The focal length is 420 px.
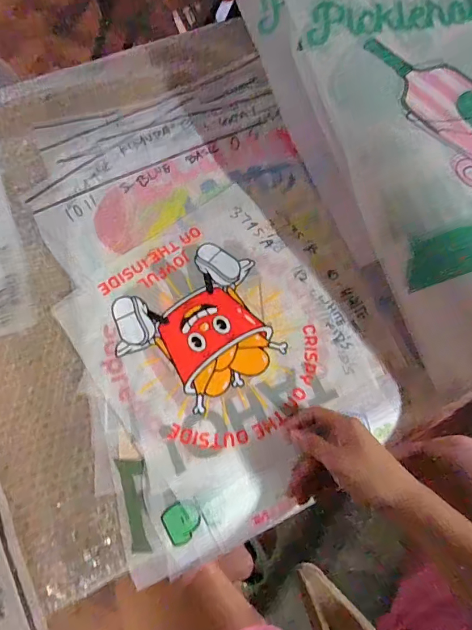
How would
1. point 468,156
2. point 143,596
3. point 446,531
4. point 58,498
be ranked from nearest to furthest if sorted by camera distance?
1. point 446,531
2. point 58,498
3. point 468,156
4. point 143,596

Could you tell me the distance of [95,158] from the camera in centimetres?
55.6

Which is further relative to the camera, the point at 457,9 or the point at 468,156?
the point at 457,9

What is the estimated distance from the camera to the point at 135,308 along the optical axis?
0.477 m

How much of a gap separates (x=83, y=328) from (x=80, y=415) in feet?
0.313

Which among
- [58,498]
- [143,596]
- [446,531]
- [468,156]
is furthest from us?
[143,596]

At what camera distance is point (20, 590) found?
0.376m

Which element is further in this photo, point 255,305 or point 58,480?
point 255,305

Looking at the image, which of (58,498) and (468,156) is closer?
(58,498)

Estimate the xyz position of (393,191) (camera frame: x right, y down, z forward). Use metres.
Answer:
(0.173, -0.136, 0.457)

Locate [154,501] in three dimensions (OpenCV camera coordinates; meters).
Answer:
(-0.079, 0.182, 0.406)

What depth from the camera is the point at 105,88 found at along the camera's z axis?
593 mm

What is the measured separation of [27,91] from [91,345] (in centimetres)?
38.8

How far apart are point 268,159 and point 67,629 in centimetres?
104.5

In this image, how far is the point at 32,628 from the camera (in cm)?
36.6

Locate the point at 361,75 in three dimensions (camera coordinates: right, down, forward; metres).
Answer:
(0.149, -0.283, 0.493)

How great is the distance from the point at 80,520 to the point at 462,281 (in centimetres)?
44.3

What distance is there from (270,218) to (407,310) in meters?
0.199

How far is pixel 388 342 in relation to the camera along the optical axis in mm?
473

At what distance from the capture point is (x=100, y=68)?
60.7cm

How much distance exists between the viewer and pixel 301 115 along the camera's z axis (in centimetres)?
50.0

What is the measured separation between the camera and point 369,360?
1.527 feet

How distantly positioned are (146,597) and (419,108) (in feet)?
2.247
